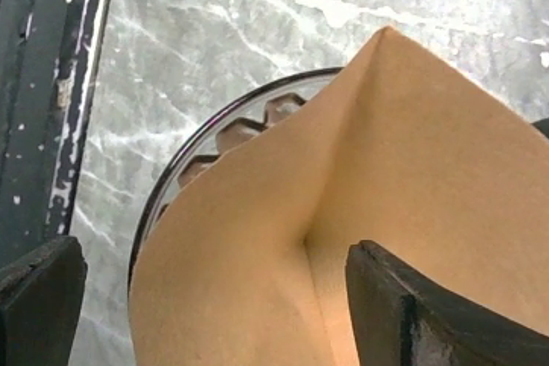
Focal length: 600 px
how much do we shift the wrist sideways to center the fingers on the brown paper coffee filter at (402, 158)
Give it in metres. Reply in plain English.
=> The side-to-side move that centers the gripper on the brown paper coffee filter at (402, 158) is 0.045 m right.
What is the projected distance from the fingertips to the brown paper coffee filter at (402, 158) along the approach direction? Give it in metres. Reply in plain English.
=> For the fingertips to be even with the brown paper coffee filter at (402, 158), the arm must advance 0.019 m.
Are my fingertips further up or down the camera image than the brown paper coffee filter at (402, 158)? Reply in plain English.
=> The fingertips are further down in the camera image.
